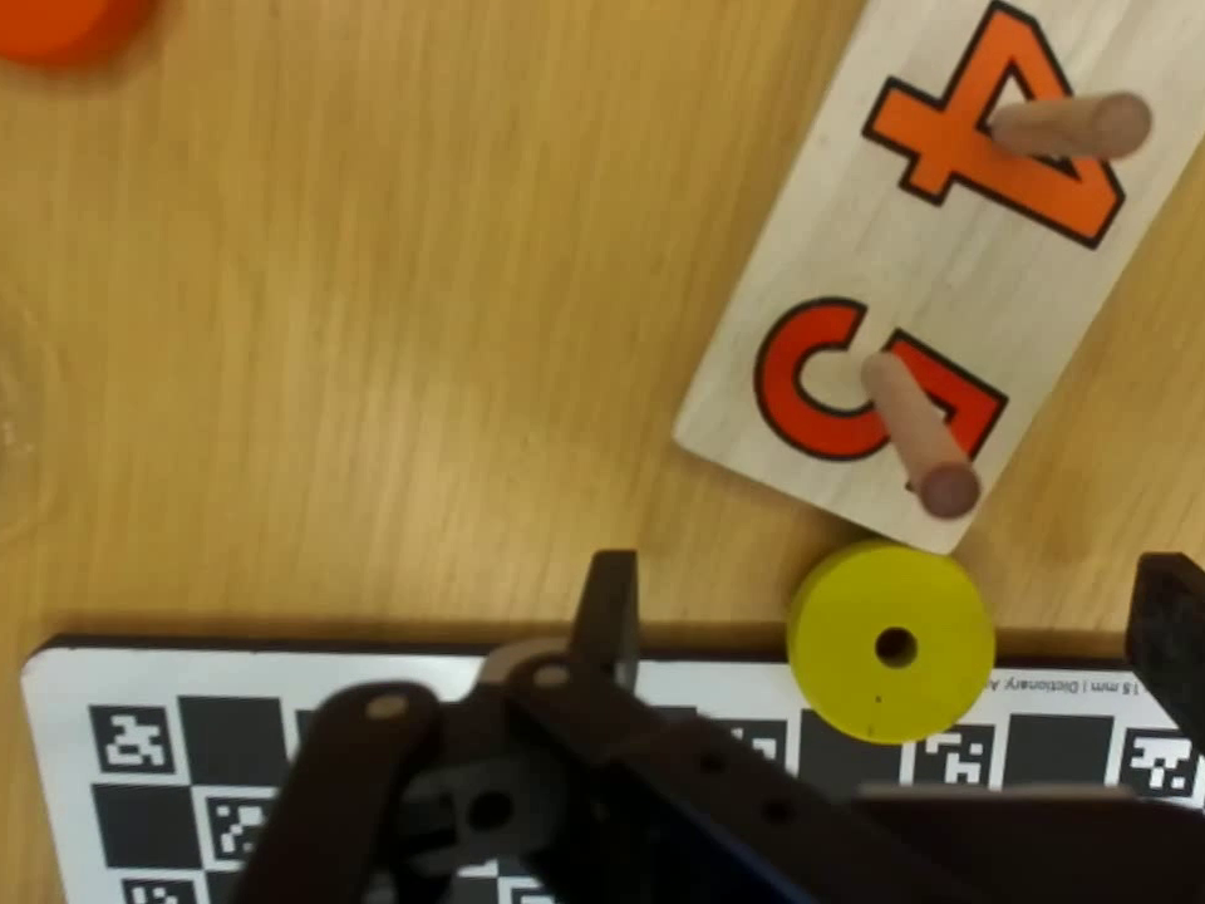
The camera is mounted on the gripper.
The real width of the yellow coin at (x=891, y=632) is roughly 3.6 cm.
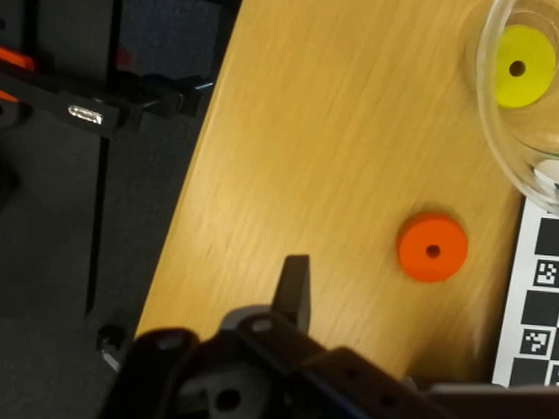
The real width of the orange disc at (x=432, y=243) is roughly 3.7 cm.
